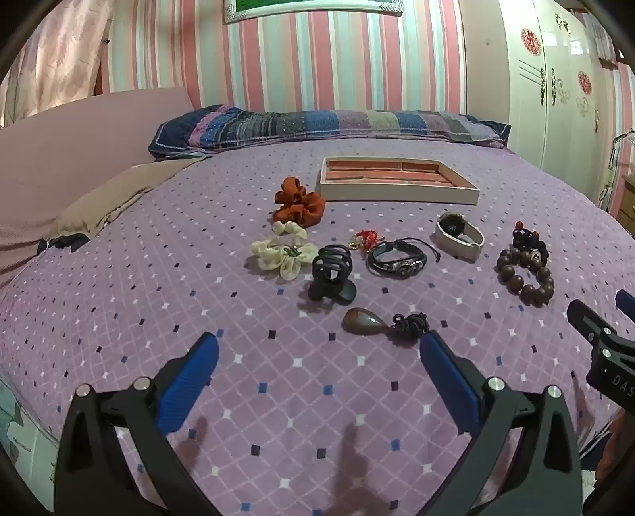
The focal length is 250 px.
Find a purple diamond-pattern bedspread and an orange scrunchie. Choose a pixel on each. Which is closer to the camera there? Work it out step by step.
Purple diamond-pattern bedspread: at (309, 416), depth ≈ 15.4 cm
Orange scrunchie: at (303, 208), depth ≈ 35.7 cm
Compare the depths: 15.4 < 35.7
Answer: purple diamond-pattern bedspread
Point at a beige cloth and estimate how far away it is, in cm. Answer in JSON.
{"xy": [126, 192], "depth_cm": 63.5}
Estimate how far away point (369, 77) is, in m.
1.449
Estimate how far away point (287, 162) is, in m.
0.752
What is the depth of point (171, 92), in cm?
124.5
